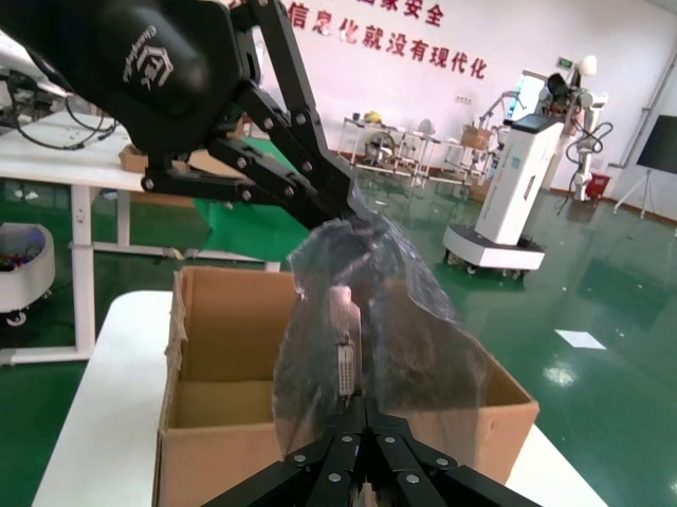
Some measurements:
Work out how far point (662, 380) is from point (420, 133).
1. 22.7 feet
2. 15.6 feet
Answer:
2
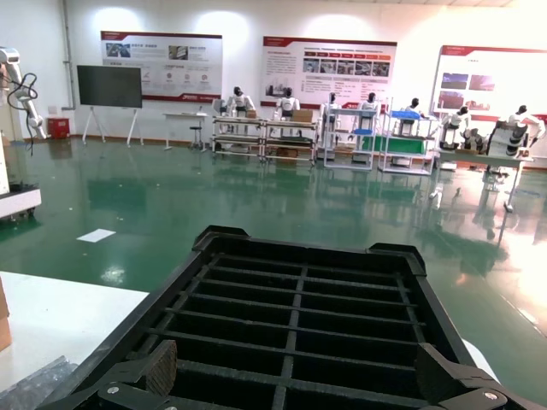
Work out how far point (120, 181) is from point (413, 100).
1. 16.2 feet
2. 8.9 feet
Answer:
1
